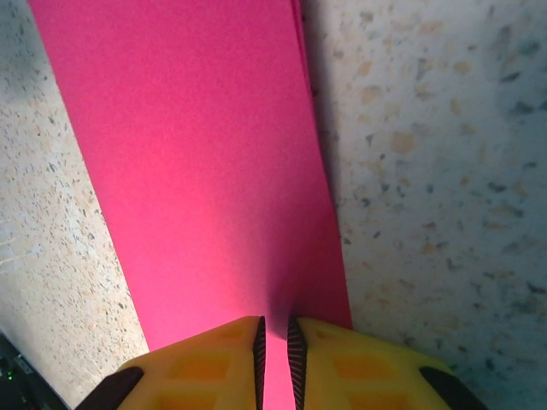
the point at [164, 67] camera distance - 8.7cm
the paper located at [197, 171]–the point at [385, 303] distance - 5.9cm
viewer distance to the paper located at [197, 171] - 9.2cm
